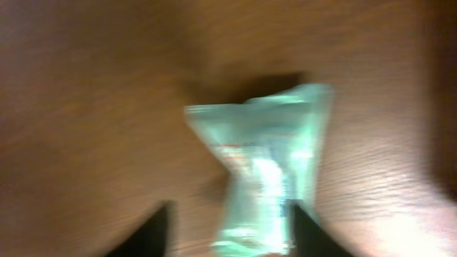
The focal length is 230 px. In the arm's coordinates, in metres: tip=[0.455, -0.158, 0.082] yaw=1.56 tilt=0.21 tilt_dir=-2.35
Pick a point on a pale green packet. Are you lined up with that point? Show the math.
Pale green packet: pixel (262, 134)
Where the gripper would land: (243, 147)
Gap right in the picture ≈ 0.014 m
Gap up in the picture ≈ 0.011 m
Picture right, in the arm's axes = (cos(yaw), sin(yaw)) = (cos(1.56), sin(1.56)) = (0.011, 1.000)
Picture up, in the arm's axes = (-sin(yaw), cos(yaw)) = (-1.000, 0.011)
Move = gap right × picture right + gap up × picture up = 0.014 × (0.011, 1.000) + 0.011 × (-1.000, 0.011) = (-0.011, 0.014) m
Goal = tip + move = (0.455, -0.158) + (-0.011, 0.014) = (0.444, -0.144) m
Distance to move = √((-0.011)² + 0.014²) = 0.018 m
Lined up (within 0.02 m)? 0.018 < 0.02, so yes
